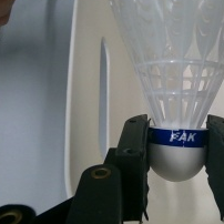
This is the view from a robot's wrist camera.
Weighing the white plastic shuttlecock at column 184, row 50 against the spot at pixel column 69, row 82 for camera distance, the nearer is the white plastic shuttlecock at column 184, row 50.
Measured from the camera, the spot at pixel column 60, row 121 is 273 mm away.
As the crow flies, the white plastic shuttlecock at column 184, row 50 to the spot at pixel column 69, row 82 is 61 mm.
